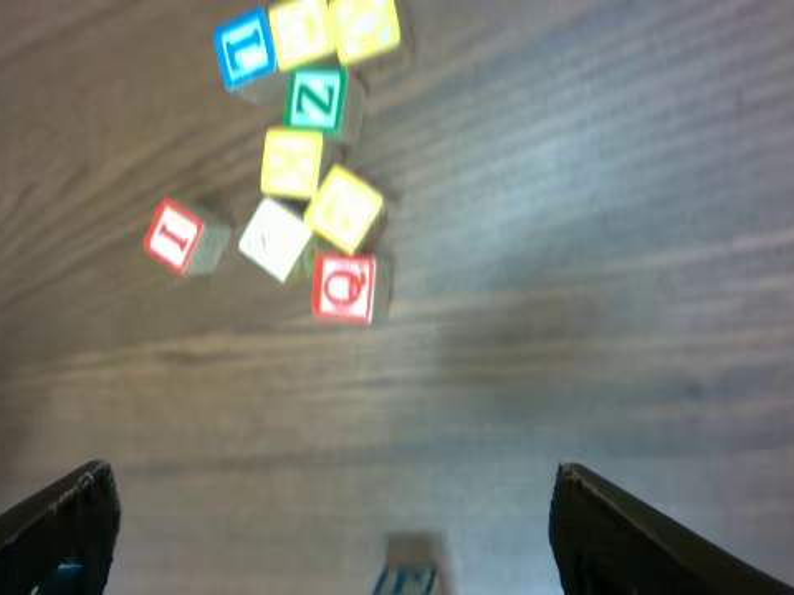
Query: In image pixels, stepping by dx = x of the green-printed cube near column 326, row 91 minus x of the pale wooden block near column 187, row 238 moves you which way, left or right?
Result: right
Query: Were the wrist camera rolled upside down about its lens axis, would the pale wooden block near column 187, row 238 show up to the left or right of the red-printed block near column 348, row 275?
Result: right
